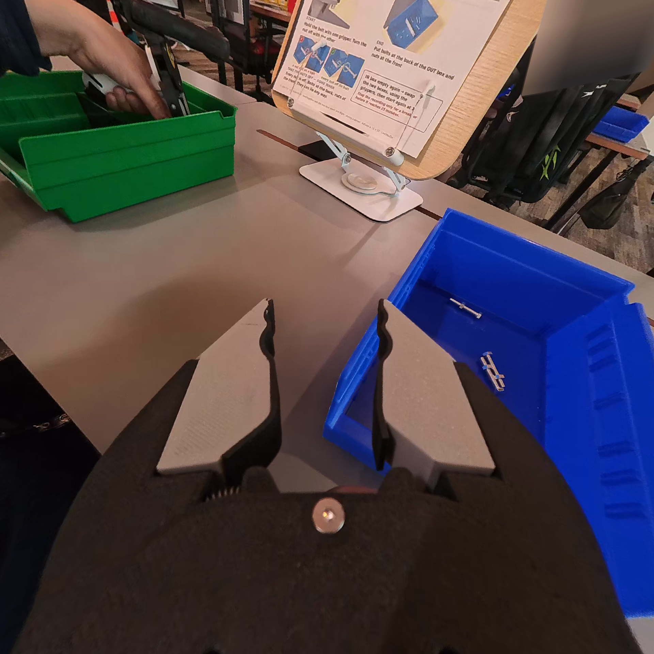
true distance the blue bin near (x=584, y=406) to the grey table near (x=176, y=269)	45.8 centimeters
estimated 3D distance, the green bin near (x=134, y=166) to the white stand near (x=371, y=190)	38.9 centimeters
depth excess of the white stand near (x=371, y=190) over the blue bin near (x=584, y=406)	28.3 centimeters
